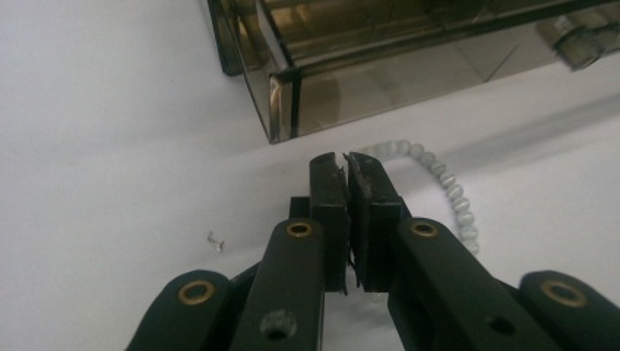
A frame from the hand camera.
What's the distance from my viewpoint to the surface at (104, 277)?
About 0.104 m.

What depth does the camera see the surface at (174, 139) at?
About 0.131 m.

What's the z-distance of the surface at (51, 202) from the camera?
About 0.115 m.

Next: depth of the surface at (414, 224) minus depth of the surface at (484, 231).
About -0.045 m.

